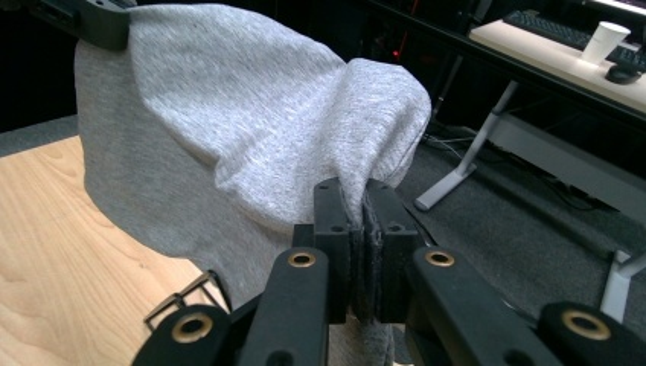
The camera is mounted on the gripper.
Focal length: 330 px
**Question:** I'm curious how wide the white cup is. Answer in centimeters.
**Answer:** About 6.3 centimeters.

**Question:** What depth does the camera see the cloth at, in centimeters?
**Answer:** About 17.4 centimeters.

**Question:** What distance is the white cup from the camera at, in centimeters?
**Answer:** About 90.2 centimeters.

